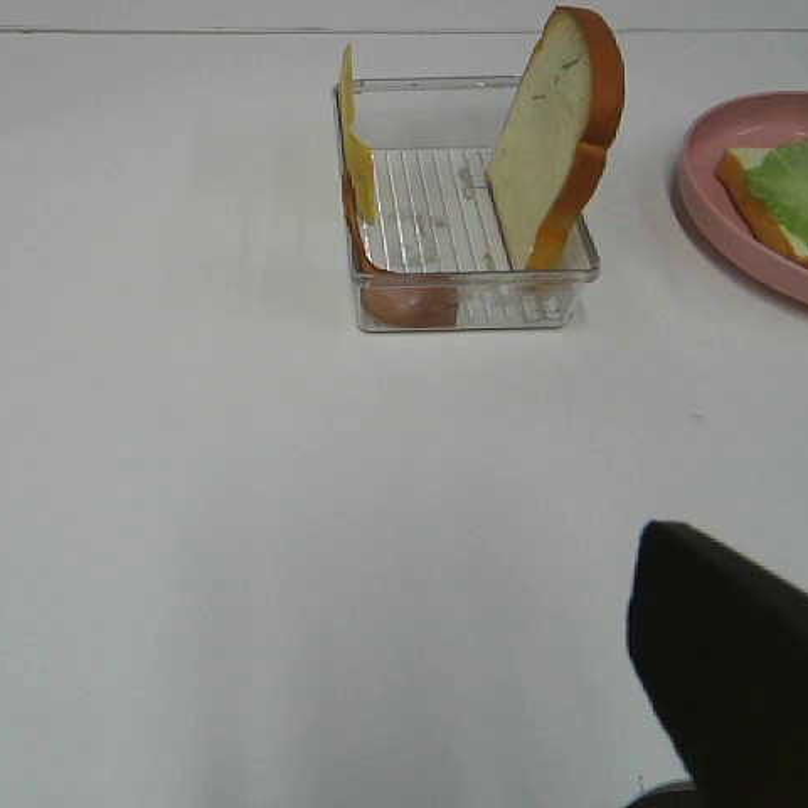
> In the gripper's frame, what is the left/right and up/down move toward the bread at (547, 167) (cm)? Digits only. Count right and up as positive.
14.1, 1.2
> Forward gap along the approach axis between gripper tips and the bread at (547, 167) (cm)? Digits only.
36.8
